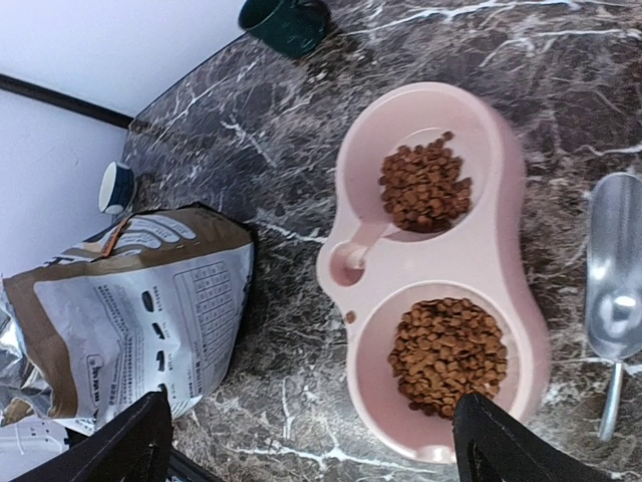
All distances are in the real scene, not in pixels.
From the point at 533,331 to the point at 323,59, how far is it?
371 mm

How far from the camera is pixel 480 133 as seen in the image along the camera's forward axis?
0.734 ft

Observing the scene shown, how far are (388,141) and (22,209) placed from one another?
831 mm

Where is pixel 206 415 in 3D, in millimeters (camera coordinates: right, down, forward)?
(-149, 244, 428)

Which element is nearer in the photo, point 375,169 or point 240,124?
point 375,169

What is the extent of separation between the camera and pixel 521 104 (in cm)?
23.7

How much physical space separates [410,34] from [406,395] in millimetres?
354

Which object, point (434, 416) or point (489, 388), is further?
point (434, 416)

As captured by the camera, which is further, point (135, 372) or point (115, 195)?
point (115, 195)

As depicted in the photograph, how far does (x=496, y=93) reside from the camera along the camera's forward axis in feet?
0.828

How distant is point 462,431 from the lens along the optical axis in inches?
3.37

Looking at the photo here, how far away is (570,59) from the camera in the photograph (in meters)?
0.209

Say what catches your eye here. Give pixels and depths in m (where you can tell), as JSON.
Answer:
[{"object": "pet food", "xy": [448, 351], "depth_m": 0.227}, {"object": "silver metal scoop", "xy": [614, 271]}, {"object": "pink plastic double bowl", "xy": [431, 263], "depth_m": 0.223}]

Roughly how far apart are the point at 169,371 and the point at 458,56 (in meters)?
0.386

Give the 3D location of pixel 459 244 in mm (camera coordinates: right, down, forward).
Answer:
(97, 2, 213)

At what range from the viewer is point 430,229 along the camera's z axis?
10.31 inches

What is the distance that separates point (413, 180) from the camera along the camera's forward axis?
10.68 inches

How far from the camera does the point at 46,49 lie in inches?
19.83
